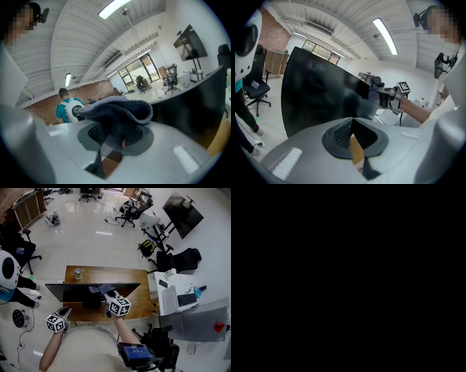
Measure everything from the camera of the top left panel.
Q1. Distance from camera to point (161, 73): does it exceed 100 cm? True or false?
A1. true

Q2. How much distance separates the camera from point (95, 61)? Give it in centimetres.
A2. 219.5

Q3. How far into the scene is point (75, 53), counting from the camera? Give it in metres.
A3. 1.379

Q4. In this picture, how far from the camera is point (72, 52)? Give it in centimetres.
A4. 127.8

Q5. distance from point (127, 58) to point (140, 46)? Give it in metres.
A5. 1.755

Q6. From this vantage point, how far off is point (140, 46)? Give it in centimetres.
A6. 245.6

